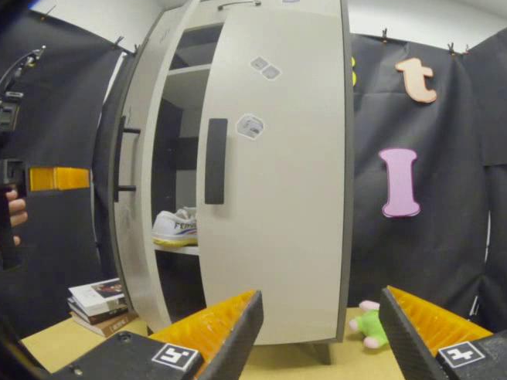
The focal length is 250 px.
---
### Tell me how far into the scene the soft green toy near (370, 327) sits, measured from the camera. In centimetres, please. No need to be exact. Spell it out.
forty-eight centimetres

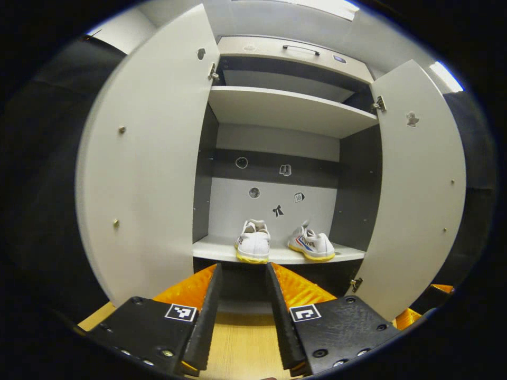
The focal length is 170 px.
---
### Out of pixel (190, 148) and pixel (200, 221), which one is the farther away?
pixel (200, 221)

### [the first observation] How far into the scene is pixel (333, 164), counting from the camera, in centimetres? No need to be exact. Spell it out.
forty-three centimetres

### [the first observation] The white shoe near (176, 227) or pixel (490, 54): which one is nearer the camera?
the white shoe near (176, 227)

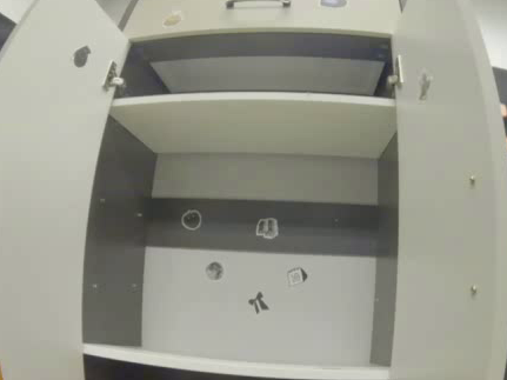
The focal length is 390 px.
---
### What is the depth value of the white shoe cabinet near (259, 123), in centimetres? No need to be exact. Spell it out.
sixty-seven centimetres

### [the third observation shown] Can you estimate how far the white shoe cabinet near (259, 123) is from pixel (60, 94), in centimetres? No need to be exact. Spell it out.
thirty-five centimetres

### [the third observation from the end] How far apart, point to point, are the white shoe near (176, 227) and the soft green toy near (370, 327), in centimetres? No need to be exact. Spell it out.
fifty-three centimetres

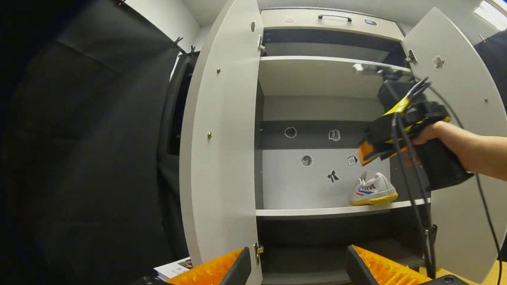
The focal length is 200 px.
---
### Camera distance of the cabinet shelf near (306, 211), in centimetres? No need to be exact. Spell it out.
thirty-six centimetres

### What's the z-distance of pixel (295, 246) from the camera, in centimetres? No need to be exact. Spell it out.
fifty-four centimetres

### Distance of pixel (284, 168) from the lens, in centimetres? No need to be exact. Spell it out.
sixty-seven centimetres

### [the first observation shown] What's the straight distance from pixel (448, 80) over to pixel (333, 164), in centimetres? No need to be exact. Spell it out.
one hundred six centimetres

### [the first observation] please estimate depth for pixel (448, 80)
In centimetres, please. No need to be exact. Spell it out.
eighty-three centimetres

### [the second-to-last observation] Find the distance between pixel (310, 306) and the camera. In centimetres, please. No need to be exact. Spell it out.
seventy-one centimetres

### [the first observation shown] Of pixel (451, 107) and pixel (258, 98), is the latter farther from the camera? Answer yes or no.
no

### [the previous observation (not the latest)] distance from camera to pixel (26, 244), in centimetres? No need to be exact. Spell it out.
forty-one centimetres

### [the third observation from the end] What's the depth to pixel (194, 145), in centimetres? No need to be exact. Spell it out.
thirty centimetres

